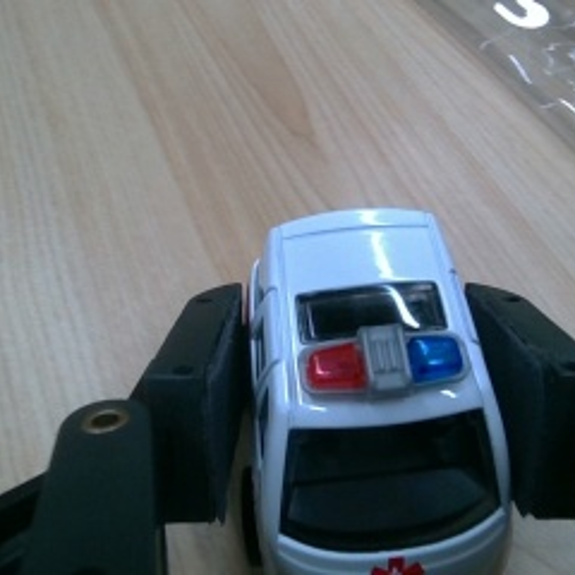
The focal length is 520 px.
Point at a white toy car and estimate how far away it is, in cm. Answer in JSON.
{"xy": [379, 461], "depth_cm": 7.2}
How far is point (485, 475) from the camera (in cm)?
7.2
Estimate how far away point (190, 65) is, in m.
0.173
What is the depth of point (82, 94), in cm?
16.6
